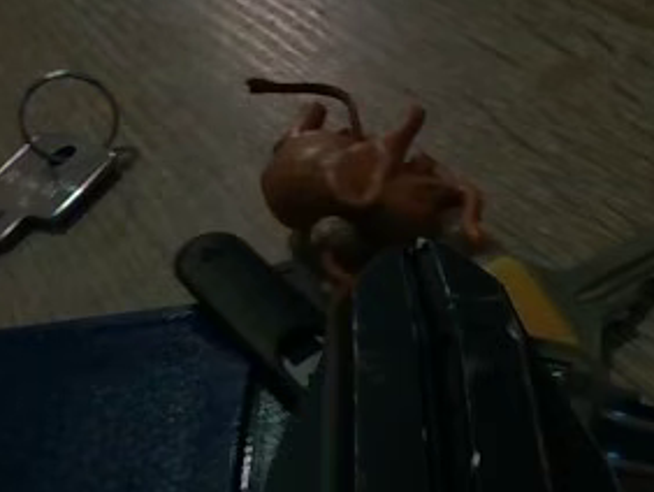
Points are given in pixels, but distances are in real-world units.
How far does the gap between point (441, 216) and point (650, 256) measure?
1.27 inches

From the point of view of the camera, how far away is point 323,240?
147mm

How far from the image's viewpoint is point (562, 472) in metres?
0.073

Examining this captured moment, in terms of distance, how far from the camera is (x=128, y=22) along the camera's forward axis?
9.32 inches

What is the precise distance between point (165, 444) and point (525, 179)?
7.5cm

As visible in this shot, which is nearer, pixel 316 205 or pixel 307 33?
pixel 316 205

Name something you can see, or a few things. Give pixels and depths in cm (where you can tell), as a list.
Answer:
- small brown animal charm (353, 179): 14.5 cm
- ring (24, 124)

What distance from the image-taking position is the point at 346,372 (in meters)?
0.082

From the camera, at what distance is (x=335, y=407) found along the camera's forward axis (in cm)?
7.9

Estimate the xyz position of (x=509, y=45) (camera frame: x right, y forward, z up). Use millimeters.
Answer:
(38, 188, 42)

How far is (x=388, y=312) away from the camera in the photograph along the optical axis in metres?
0.089

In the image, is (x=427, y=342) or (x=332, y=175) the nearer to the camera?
(x=427, y=342)

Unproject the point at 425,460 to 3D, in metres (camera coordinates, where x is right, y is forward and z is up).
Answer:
(0.008, 0.073, -0.017)

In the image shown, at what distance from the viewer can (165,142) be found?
19.7cm

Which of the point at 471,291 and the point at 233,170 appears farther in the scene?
the point at 233,170

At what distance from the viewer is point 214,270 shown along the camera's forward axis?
0.486 ft

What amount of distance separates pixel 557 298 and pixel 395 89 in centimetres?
7.1

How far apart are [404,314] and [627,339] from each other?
5.8cm
